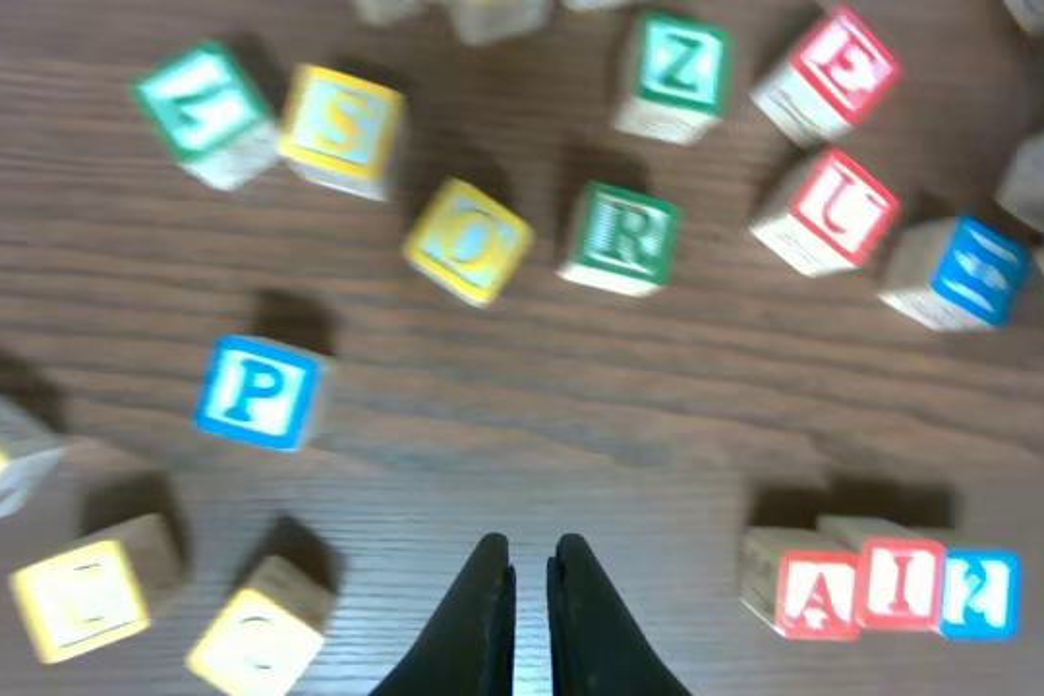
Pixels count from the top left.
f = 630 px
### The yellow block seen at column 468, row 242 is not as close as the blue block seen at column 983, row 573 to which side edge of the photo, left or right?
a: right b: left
a

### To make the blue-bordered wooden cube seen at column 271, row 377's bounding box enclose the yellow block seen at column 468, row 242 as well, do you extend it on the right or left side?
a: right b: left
a

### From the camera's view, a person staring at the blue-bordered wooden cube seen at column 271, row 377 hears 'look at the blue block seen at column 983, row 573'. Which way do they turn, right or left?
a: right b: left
a

